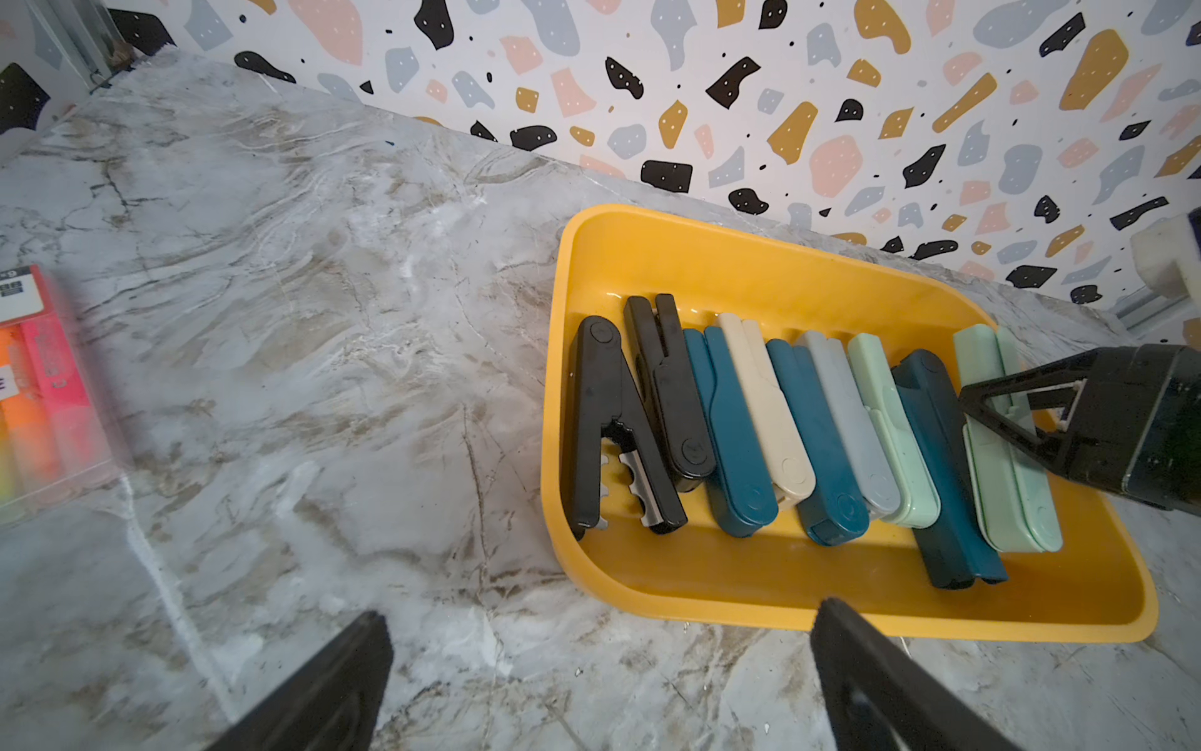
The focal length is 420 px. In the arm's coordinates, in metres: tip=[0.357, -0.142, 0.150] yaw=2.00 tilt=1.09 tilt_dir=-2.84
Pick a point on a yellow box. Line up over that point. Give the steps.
Yellow box: at (690, 574)
Going straight down, the gripper lands at: (523, 670)
Gap right in the image: about 0.089 m
Gap up in the image: about 0.044 m
Image right, in the arm's axes = (cos(yaw), sin(yaw)) = (cos(2.00), sin(2.00)) = (-0.416, 0.909)
Image up, in the arm's axes = (-sin(yaw), cos(yaw)) = (-0.909, -0.416)
Move = gap right * image right + gap up * image up = 0.089 * (-0.416, 0.909) + 0.044 * (-0.909, -0.416) = (-0.077, 0.063) m
Target = tip + move = (0.357, -0.142) + (-0.077, 0.063) = (0.280, -0.079) m
Length of the move = sqrt((-0.077)^2 + 0.063^2) = 0.099 m
Already lined up (within 0.02 m)? 0.099 >= 0.02, so no
